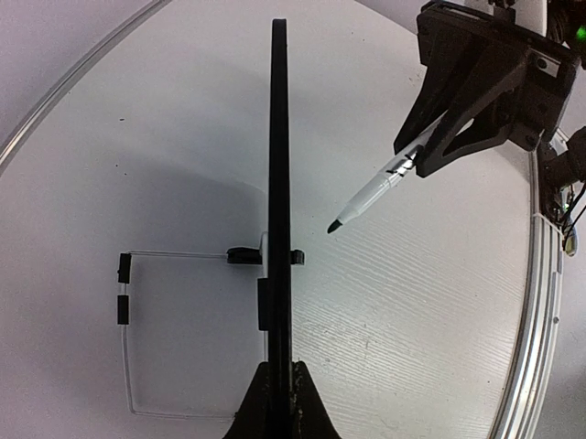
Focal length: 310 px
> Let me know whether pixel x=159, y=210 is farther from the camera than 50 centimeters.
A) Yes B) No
B
